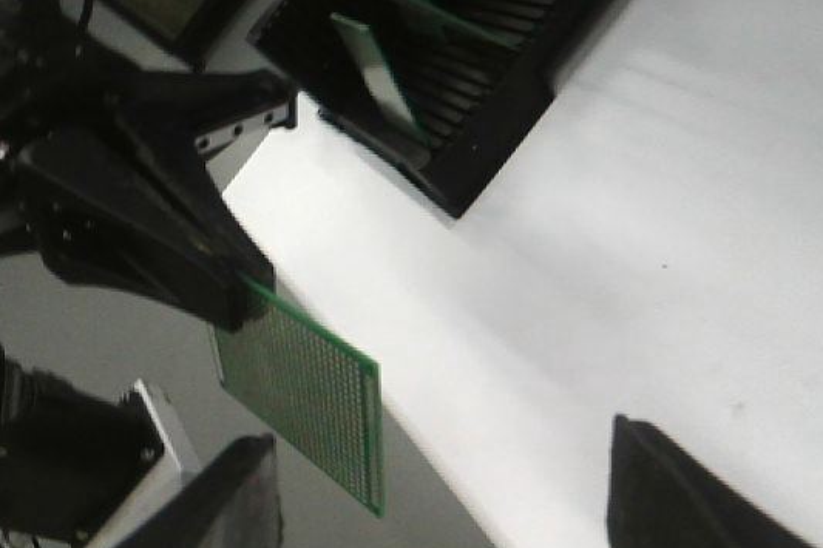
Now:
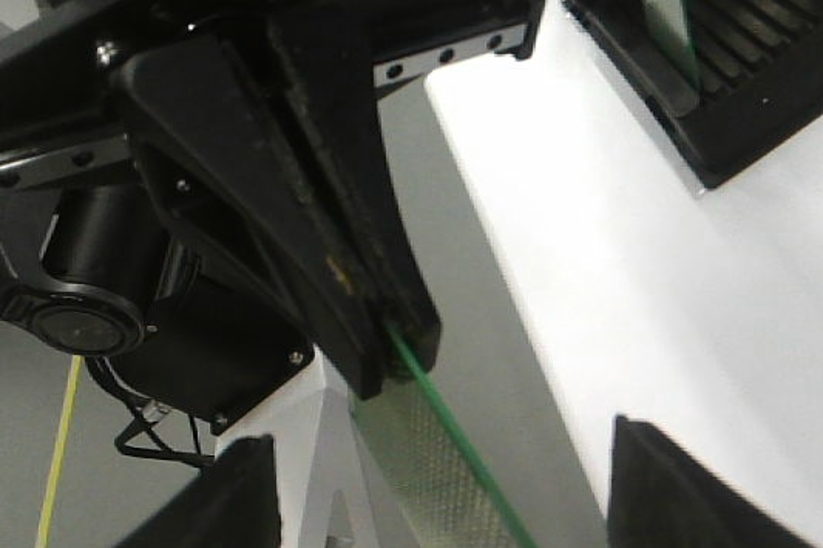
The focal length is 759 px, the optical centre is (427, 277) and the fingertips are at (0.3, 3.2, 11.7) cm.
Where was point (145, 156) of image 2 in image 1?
[37, 218]
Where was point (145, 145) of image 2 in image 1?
[37, 208]
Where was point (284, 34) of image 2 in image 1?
[128, 118]
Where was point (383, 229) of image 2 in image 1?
[221, 219]
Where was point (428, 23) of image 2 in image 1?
[220, 111]
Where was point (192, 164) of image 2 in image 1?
[80, 204]
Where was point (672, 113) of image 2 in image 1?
[415, 169]
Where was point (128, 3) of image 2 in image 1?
[13, 117]
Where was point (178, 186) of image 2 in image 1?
[63, 236]
